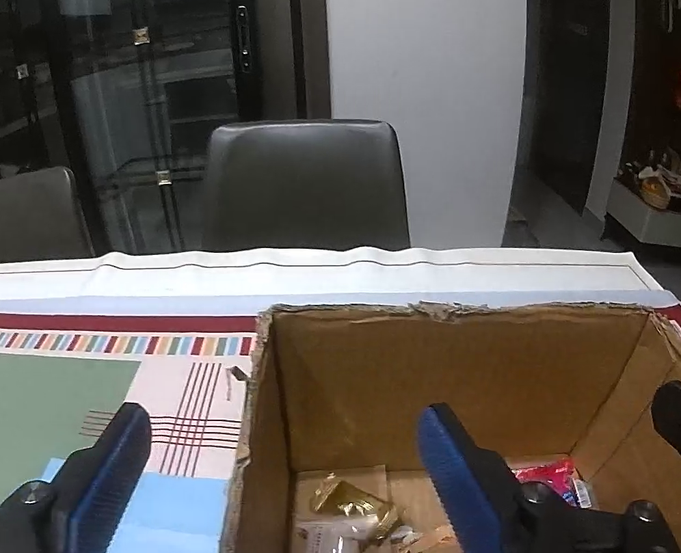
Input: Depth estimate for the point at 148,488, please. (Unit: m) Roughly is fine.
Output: 0.25 m
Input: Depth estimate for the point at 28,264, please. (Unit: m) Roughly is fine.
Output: 0.53 m
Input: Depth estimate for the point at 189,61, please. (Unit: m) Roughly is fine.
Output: 1.14 m
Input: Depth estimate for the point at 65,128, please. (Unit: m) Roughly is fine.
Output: 1.18 m
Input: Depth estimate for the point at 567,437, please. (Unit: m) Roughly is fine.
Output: 0.26 m
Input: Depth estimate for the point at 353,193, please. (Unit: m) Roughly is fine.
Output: 0.77 m
